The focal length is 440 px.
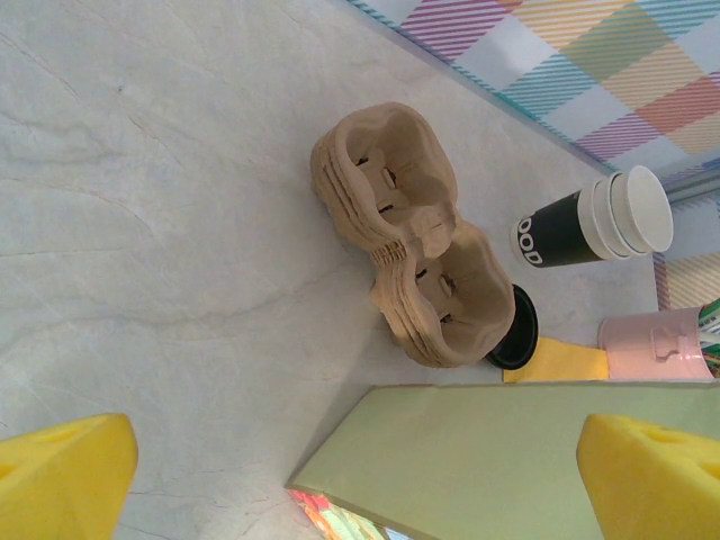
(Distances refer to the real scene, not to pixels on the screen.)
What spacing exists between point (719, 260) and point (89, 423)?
3.015ft

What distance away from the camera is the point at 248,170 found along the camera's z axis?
360mm

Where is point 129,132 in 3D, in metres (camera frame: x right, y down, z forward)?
(-0.161, -0.100, 0.315)

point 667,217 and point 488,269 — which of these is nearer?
point 488,269

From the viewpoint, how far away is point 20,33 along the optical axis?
291 millimetres

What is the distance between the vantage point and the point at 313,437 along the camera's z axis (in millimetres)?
343

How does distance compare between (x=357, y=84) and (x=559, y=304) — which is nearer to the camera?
(x=357, y=84)

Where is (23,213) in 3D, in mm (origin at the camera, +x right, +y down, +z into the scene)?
(-205, -36, 270)

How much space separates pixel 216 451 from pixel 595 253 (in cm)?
40.0

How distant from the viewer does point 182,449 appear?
291mm

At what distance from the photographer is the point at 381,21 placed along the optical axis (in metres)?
0.508

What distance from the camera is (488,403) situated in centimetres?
26.4

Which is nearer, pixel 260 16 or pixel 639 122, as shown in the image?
pixel 260 16

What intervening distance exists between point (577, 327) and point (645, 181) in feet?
0.701

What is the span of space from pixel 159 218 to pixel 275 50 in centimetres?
19.7

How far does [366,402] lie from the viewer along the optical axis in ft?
1.188

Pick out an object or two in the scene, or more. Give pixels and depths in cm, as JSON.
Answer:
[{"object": "yellow napkin", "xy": [557, 362], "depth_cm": 52.3}, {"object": "loose black lid", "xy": [521, 339], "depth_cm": 47.1}, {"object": "pink cup", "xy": [658, 342], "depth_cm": 52.5}]

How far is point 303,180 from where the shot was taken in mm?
387
